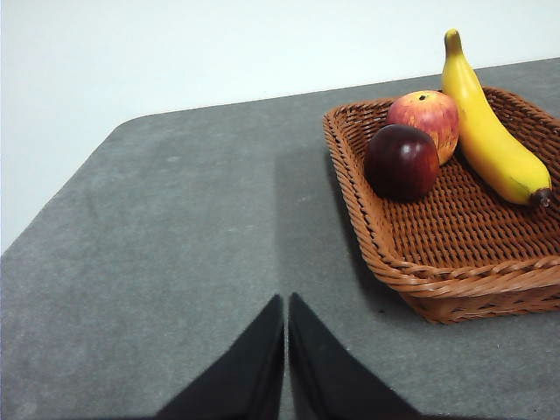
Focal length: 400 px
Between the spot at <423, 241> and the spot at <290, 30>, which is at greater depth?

spot at <290, 30>

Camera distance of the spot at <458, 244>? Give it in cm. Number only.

30

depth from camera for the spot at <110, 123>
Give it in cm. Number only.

72

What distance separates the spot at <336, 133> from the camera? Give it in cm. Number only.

38

